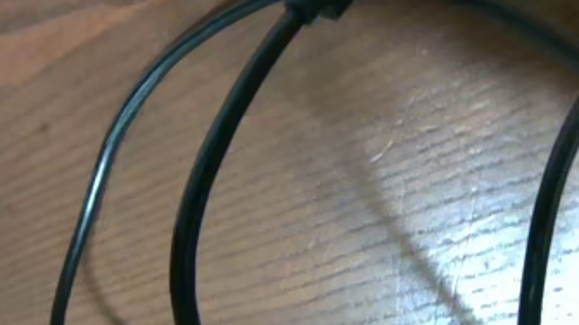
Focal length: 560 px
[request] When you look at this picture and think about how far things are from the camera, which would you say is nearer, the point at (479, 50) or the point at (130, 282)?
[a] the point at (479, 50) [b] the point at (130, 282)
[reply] a
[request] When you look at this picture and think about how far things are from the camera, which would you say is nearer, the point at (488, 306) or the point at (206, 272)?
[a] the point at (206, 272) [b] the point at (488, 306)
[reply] b
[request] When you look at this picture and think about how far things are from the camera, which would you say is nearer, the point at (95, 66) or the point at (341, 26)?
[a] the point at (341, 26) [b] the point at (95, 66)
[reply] a
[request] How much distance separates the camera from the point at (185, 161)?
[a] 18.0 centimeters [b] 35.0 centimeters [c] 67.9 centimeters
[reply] a
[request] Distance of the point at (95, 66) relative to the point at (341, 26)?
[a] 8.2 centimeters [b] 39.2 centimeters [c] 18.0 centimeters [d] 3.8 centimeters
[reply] a
